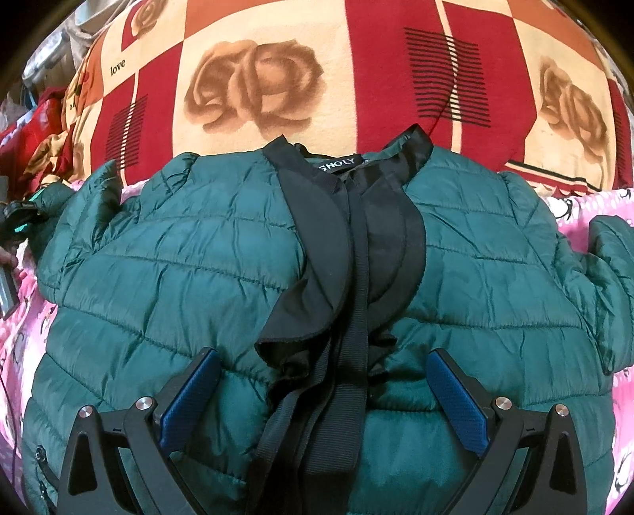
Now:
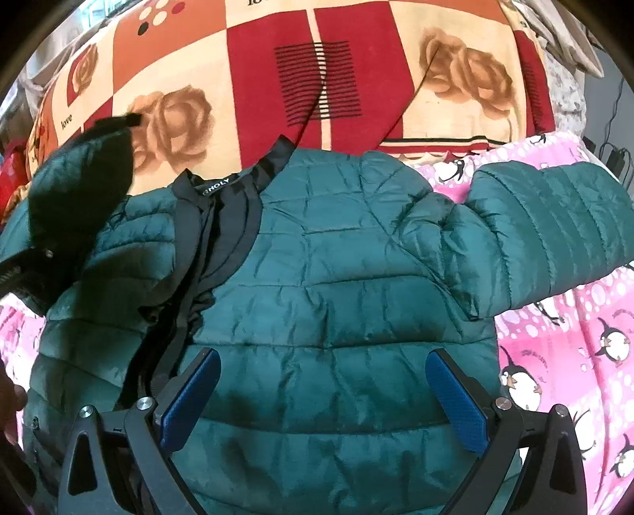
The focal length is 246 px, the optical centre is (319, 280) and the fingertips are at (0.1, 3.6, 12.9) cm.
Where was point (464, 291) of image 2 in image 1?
[609, 348]
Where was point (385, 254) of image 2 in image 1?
[559, 301]
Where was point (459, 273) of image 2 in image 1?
[608, 330]
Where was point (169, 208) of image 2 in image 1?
[267, 178]
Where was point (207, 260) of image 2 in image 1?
[369, 271]
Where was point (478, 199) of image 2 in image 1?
[611, 256]
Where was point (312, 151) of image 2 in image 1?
[450, 153]
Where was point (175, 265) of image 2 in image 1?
[312, 269]
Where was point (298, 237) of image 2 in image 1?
[471, 260]
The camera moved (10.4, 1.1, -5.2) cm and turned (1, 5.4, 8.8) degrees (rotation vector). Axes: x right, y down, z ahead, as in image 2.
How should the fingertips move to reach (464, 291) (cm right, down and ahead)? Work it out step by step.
Match in image 1: (609, 348)
Lens distortion: too large to triangulate
Estimated depth ≈ 13.7 cm
Right of the camera ≈ 9.2 cm
Down from the camera ≈ 0.7 cm
From the fingertips = (right, down, depth) - fingertips = (9.2, 0.7, 13.7) - (0.1, 3.6, 12.9) = (9.1, -2.9, 0.8) cm
Would closing now pinch that exact spot? no
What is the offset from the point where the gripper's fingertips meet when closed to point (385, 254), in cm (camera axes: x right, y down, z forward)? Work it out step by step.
Match in image 1: (559, 301)
Lens distortion: too large to triangulate
Estimated depth ≈ 17.6 cm
Right of the camera ≈ 4.9 cm
Down from the camera ≈ -1.9 cm
From the fingertips = (right, down, depth) - fingertips = (4.9, -1.9, 17.6) - (0.1, 3.6, 12.9) = (4.8, -5.5, 4.7) cm
Would closing now pinch that exact spot? no
